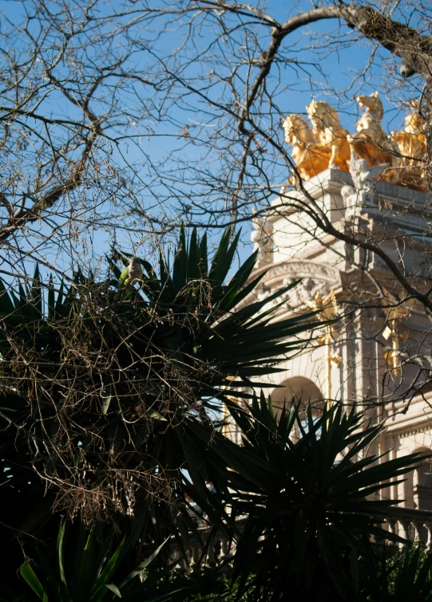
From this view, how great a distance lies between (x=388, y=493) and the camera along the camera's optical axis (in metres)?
29.6

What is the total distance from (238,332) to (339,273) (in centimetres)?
2085

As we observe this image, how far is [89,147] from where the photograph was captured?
1181 centimetres

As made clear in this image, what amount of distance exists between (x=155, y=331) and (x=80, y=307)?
2.04ft

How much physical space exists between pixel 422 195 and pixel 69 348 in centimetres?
3121

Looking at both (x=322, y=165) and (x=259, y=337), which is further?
(x=322, y=165)

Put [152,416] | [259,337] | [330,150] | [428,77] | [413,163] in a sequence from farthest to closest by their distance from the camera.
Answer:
[330,150], [413,163], [428,77], [259,337], [152,416]

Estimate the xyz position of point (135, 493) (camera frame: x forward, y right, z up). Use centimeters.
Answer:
(1179, -60, -144)

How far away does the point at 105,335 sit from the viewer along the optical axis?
40.4ft

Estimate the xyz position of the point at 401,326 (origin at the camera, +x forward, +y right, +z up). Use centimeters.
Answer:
(3314, 389, -54)

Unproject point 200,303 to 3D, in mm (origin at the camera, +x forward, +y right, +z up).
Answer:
(10292, -99, -16)

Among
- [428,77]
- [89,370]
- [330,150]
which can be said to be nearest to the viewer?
[89,370]

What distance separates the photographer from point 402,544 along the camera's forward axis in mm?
18482

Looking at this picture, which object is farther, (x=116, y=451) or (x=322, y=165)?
(x=322, y=165)

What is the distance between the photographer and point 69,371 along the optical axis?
38.1 ft

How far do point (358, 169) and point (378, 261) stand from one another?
4804mm

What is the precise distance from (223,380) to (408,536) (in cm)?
563

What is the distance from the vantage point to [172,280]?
1405 cm

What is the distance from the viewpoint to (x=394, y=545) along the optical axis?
17220 millimetres

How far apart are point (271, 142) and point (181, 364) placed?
5.45 m

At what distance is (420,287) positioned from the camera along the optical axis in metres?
33.8

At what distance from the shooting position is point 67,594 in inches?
391

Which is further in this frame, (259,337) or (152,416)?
(259,337)
